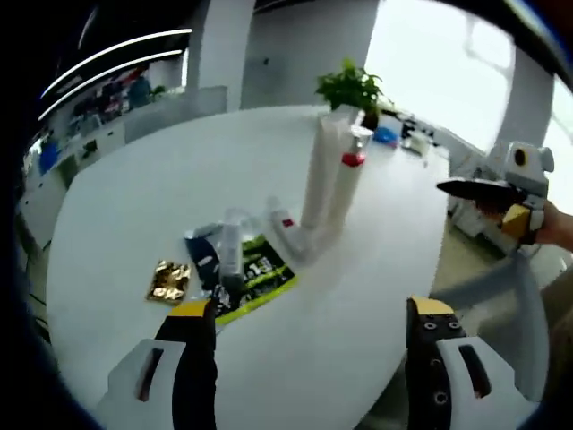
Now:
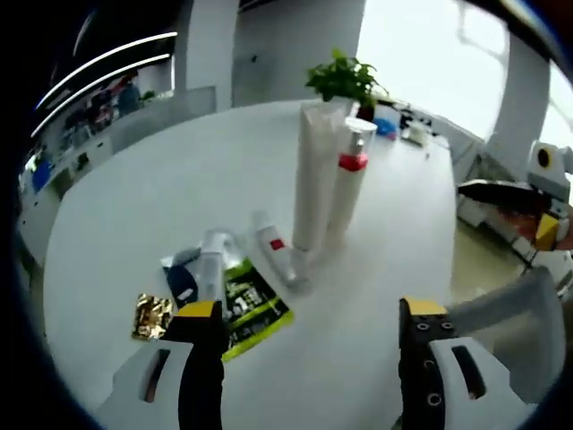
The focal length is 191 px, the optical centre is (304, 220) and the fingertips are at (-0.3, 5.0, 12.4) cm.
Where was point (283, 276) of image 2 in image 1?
[292, 248]
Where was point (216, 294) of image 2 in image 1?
[236, 256]
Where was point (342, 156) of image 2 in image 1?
[344, 155]
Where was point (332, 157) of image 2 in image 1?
[337, 156]
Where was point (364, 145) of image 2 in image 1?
[363, 147]
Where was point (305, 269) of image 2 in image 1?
[311, 243]
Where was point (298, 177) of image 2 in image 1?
[310, 172]
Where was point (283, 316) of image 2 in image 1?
[289, 281]
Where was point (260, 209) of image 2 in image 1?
[273, 195]
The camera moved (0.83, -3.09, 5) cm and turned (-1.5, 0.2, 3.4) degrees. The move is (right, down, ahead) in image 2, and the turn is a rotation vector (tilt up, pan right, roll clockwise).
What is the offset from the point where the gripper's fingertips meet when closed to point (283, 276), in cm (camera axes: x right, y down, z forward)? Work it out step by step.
In image 1: (292, 248)
Lens distortion: too large to triangulate
Depth: about 20.6 cm
Right of the camera: about -2.4 cm
Down from the camera: about 6.2 cm
From the fingertips = (right, down, depth) - fingertips = (-2.4, 6.2, 20.6) - (-0.3, 5.0, 12.4) = (-2.1, 1.2, 8.2) cm
Would the fingertips close on that exact spot? no
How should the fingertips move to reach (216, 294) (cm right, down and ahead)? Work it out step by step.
In image 1: (236, 256)
Lens distortion: too large to triangulate
Depth: about 16.1 cm
Right of the camera: about -8.6 cm
Down from the camera: about 7.1 cm
From the fingertips = (right, down, depth) - fingertips = (-8.6, 7.1, 16.1) - (-0.3, 5.0, 12.4) = (-8.3, 2.1, 3.7) cm
Would the fingertips close on that exact spot? no
